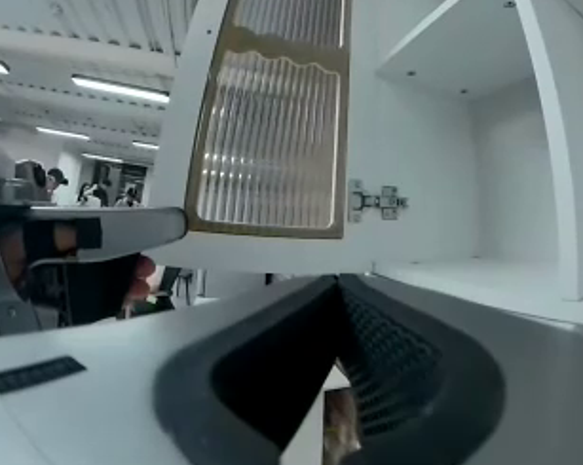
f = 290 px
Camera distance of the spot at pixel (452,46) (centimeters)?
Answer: 29.3 cm or so.
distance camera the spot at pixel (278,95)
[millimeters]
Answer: 378 mm or so.
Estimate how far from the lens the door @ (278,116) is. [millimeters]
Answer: 380 mm.
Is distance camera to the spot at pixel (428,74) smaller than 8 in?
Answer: No
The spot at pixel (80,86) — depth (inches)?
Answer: It's 114.9 in away.
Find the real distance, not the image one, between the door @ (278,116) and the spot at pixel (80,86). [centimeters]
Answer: Looks like 394.8 cm.
